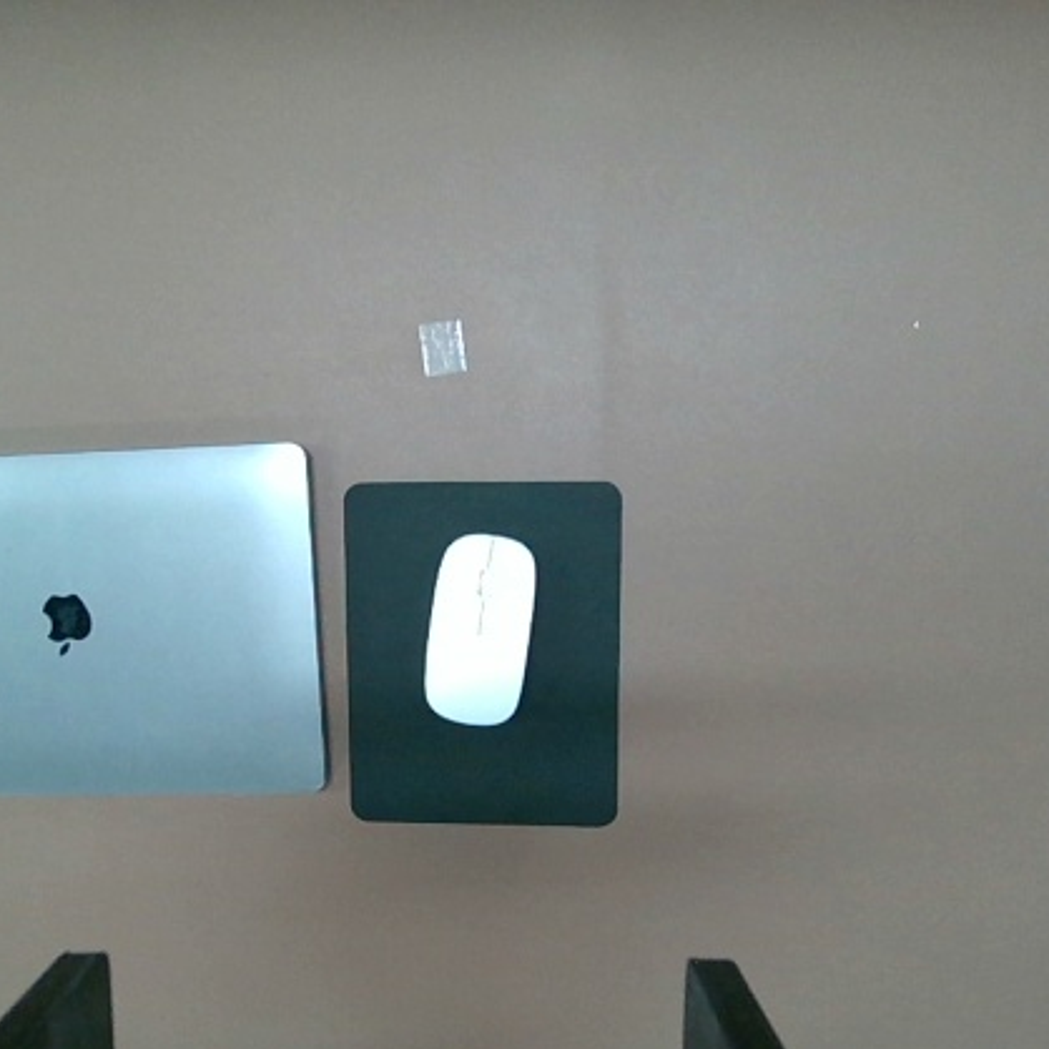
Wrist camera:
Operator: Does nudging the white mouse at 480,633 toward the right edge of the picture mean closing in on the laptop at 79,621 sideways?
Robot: no
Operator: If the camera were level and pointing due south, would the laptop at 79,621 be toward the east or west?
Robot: east
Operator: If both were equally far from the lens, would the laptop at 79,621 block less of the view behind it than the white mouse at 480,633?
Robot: no
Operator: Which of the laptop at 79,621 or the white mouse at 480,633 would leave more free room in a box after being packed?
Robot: the white mouse
